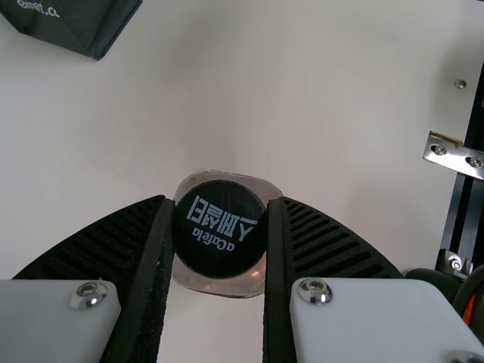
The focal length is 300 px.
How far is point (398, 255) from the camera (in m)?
0.307
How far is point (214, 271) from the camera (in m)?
0.114
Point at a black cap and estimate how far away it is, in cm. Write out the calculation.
Pixel: (219, 226)
Opposite edges: (219, 180), (219, 277)
Apparent span = 277 - 180 = 97 px
True span: about 3.8 cm
Depth = focal length * true span / apparent span = 300 * 3.8 / 97 = 11.8 cm
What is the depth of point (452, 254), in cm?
30.8
